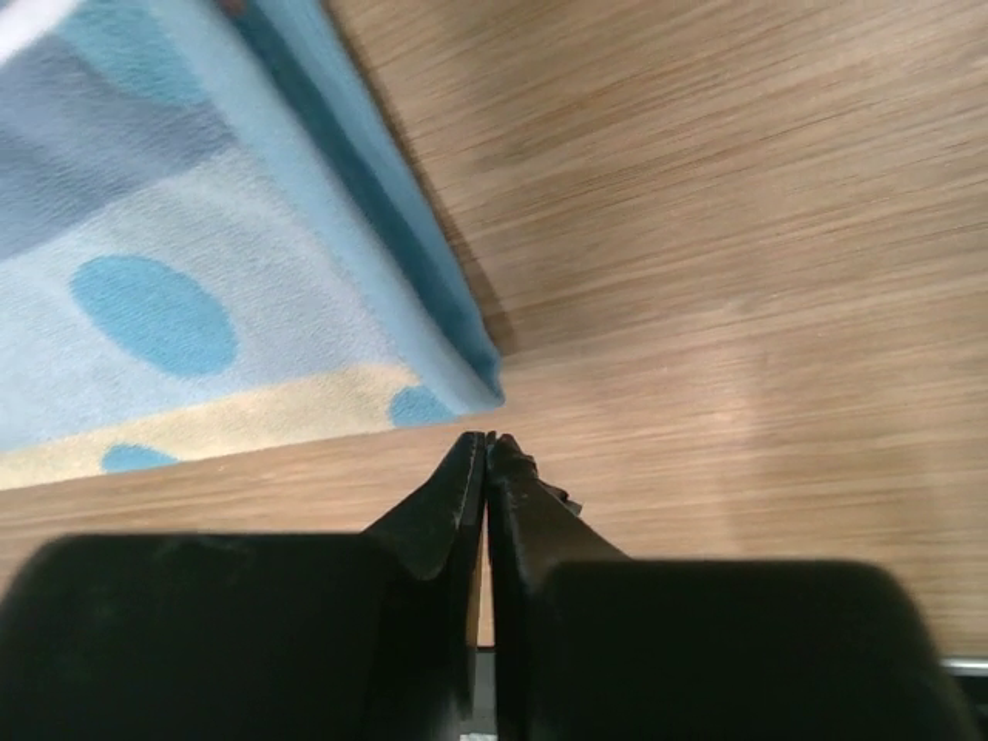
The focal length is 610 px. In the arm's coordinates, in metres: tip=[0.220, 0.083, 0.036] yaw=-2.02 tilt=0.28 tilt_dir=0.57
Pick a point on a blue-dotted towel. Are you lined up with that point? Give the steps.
Blue-dotted towel: at (232, 277)
Going straight down, the gripper lands at: (502, 392)
Gap right in the picture ≈ -0.074 m
Gap up in the picture ≈ 0.024 m
Picture right, in the arm's axes = (cos(yaw), sin(yaw)) = (cos(-2.02), sin(-2.02)) = (-0.434, -0.901)
Picture up, in the arm's axes = (-sin(yaw), cos(yaw)) = (0.901, -0.434)
Move = gap right * picture right + gap up * picture up = -0.074 * (-0.434, -0.901) + 0.024 * (0.901, -0.434) = (0.054, 0.056) m
New position = tip + move = (0.220, 0.083) + (0.054, 0.056) = (0.274, 0.139) m
Length of the move = sqrt(0.054^2 + 0.056^2) = 0.078 m
Lined up (within 0.02 m)? 0.078 >= 0.02, so no
